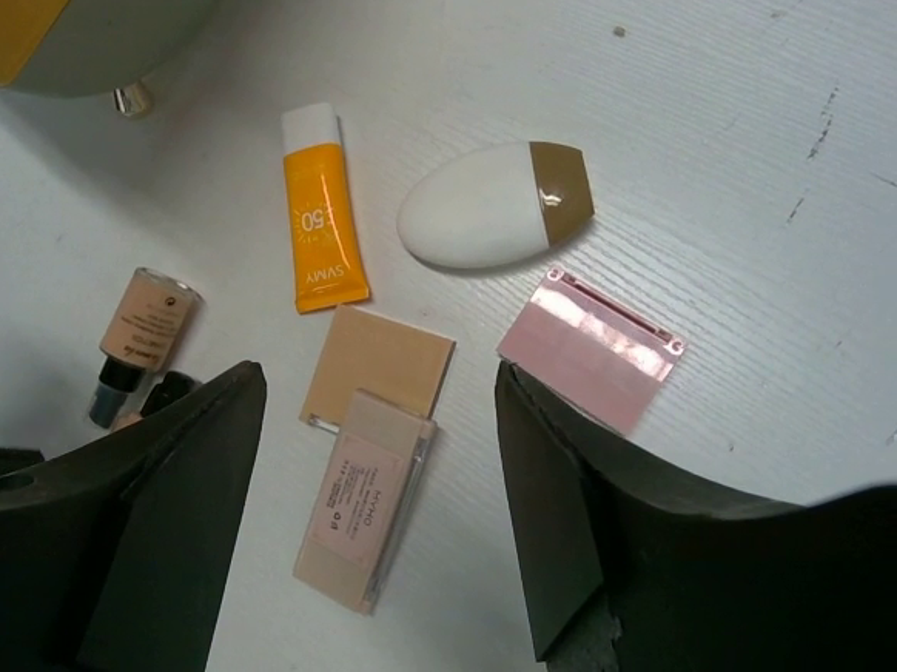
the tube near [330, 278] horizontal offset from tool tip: Left 3.5 centimeters.
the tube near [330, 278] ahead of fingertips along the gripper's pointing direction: 14.2 centimeters.
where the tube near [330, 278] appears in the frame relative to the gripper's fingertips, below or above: Above.
